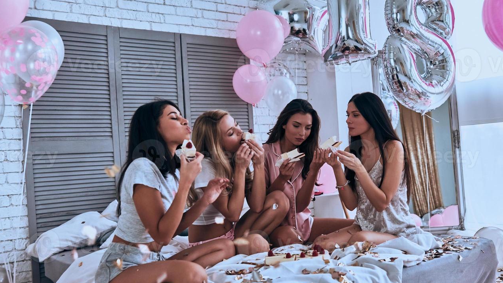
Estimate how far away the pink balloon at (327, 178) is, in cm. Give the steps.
Edge pixels: (325, 162), (325, 194)
Real span ~ 27.8 cm
Span in pixels = 194 - 162 = 32 px
Focal length ~ 480 px
Depth = focal length * real span / span in pixels = 480 * 27.8 / 32 = 417.0 cm
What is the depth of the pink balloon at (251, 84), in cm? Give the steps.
Edge pixels: (250, 64), (250, 104)
Real span ~ 34.0 cm
Span in pixels = 104 - 64 = 40 px
Depth = focal length * real span / span in pixels = 480 * 34.0 / 40 = 408.0 cm
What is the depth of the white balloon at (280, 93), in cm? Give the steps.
Edge pixels: (266, 104), (292, 80)
Real span ~ 30.7 cm
Span in pixels = sqrt((292 - 266)**2 + (104 - 80)**2) = 35 px
Depth = focal length * real span / span in pixels = 480 * 30.7 / 35 = 421.0 cm
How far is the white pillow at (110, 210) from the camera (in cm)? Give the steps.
Edge pixels: (116, 199), (116, 222)
Real span ~ 16.5 cm
Span in pixels = 222 - 199 = 23 px
Depth = focal length * real span / span in pixels = 480 * 16.5 / 23 = 344.3 cm
